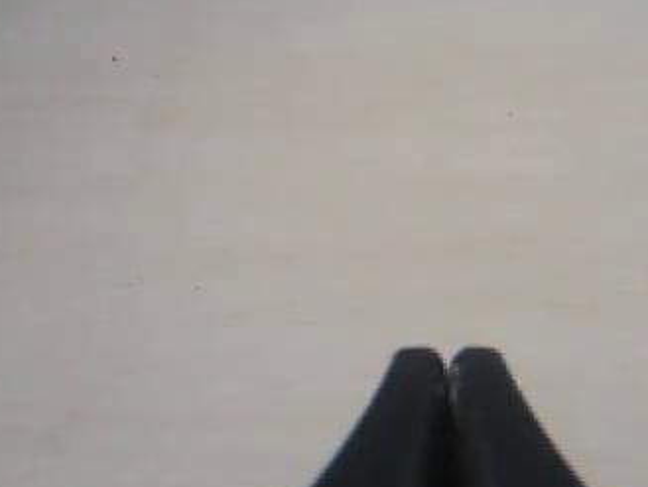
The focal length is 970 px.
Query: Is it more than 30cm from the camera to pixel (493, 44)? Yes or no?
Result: yes
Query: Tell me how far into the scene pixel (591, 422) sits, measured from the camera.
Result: 32.1cm
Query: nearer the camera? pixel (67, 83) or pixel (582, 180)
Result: pixel (582, 180)
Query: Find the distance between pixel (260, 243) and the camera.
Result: 41.7cm
